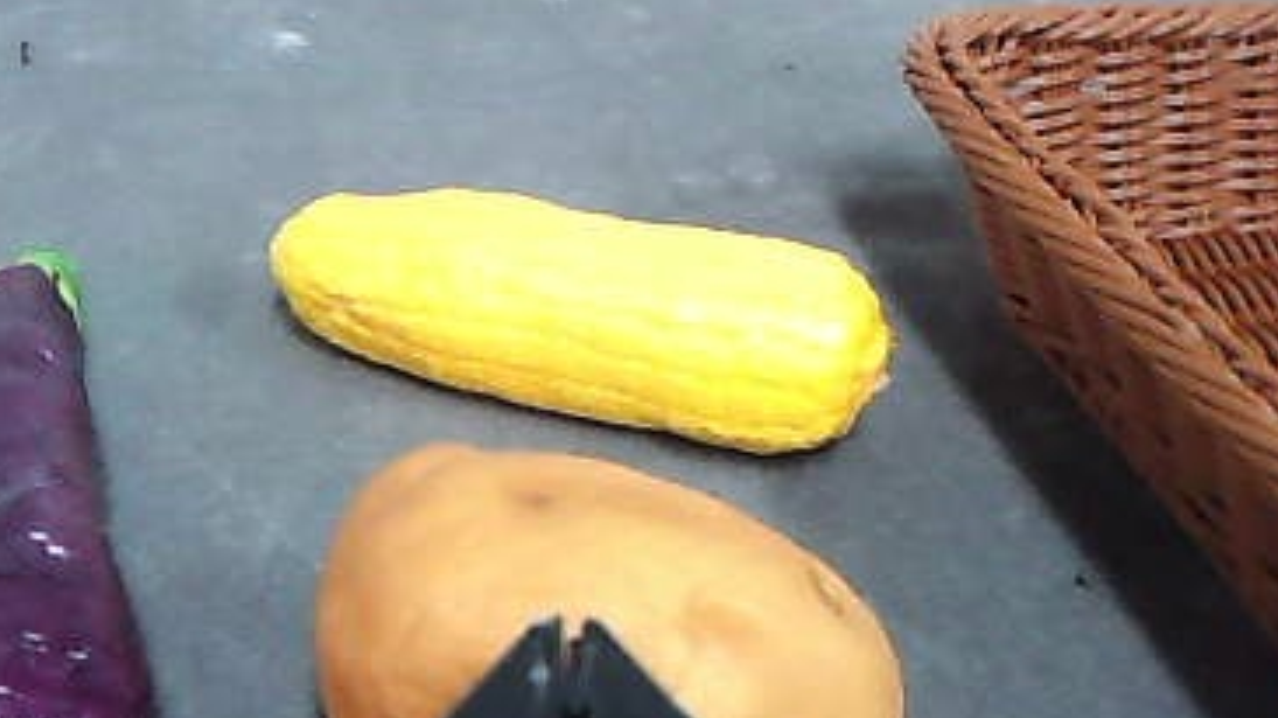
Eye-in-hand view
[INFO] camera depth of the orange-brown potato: 9.0 inches
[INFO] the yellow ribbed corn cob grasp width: 1.7 inches
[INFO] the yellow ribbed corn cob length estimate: 5.4 inches
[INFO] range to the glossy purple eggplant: 9.5 inches
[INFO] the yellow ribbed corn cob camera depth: 13.0 inches
